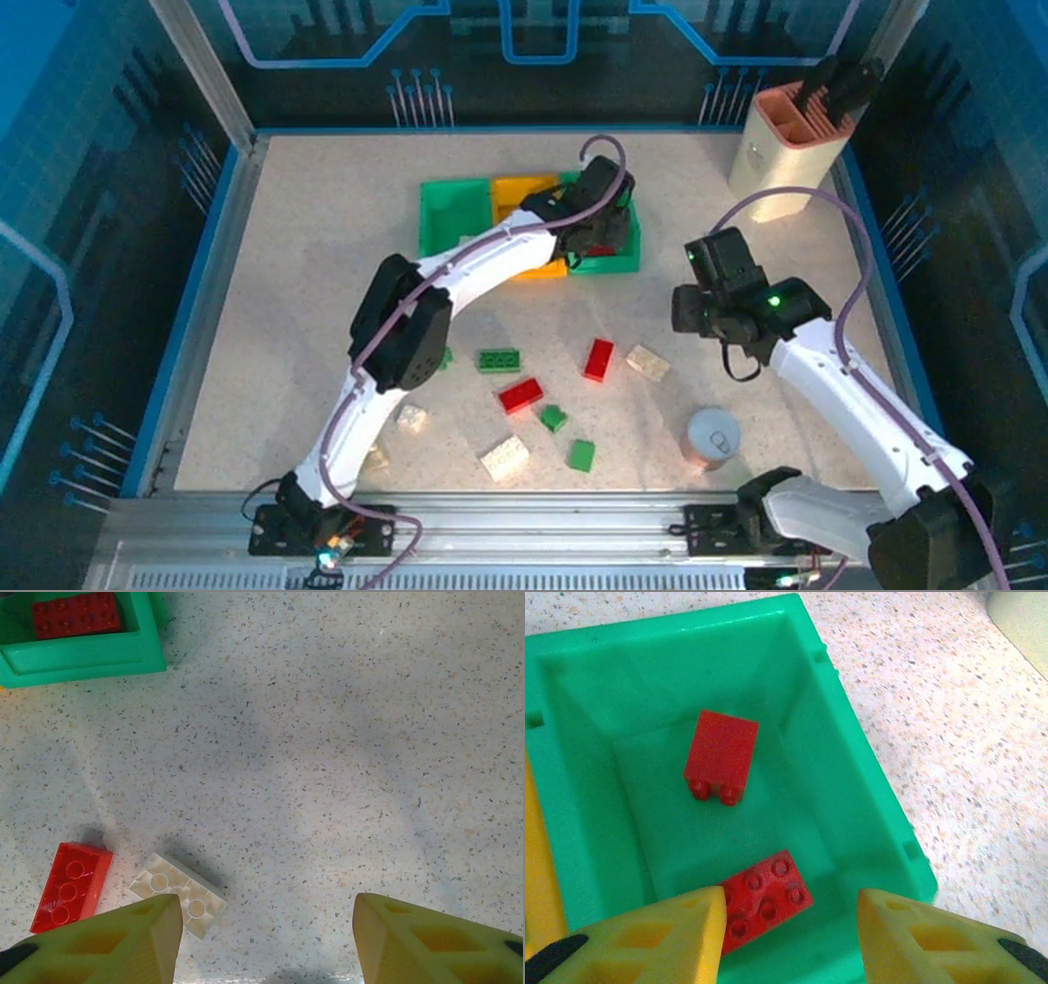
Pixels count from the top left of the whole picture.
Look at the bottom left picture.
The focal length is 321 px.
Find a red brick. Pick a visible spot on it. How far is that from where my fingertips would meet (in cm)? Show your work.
Where the fingertips would meet: pixel (267, 910), depth ~ 9.3 cm
Red brick: pixel (69, 886), depth ~ 22.3 cm
Ahead = object depth - fingertip depth = 22.3 - 9.3 = 13.0 cm
Right of the fingertips ~ -13.7 cm
Down from the fingertips ~ 3.3 cm
Straight-line distance = sqrt(ahead**2 + right**2 + down**2) = sqrt(13.0**2 + (-13.7)**2 + 3.3**2) = 19.2 cm
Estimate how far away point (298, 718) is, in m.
0.26
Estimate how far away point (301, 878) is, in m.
0.25
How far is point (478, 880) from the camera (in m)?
0.25
